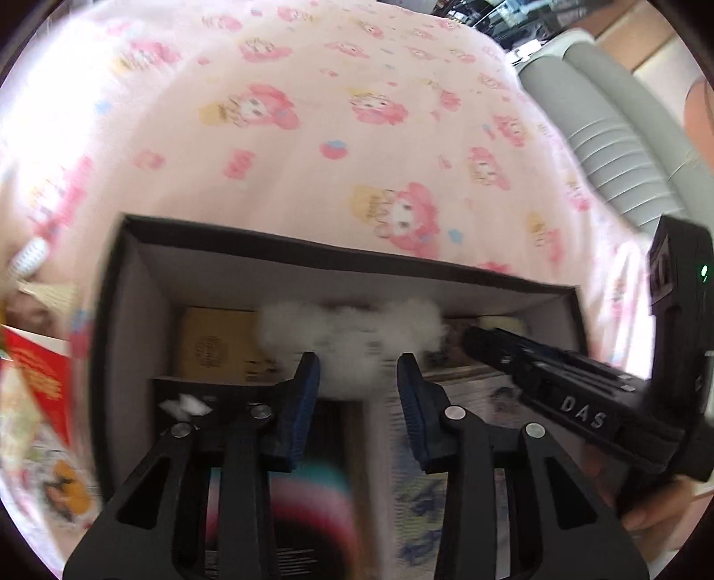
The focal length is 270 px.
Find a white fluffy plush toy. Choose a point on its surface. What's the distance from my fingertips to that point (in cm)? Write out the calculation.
Where the fingertips would meet: at (354, 362), depth: about 13.1 cm
White fluffy plush toy: at (358, 345), depth: about 12.9 cm
Ahead = object depth - fingertip depth = 12.9 - 13.1 = -0.2 cm
Right of the fingertips: about 0.2 cm
Down from the fingertips: about -0.9 cm
Straight-line distance = sqrt(ahead^2 + right^2 + down^2) = sqrt((-0.2)^2 + 0.2^2 + (-0.9)^2) = 0.9 cm
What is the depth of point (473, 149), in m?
0.333
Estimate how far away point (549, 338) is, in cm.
19.6
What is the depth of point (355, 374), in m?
0.125
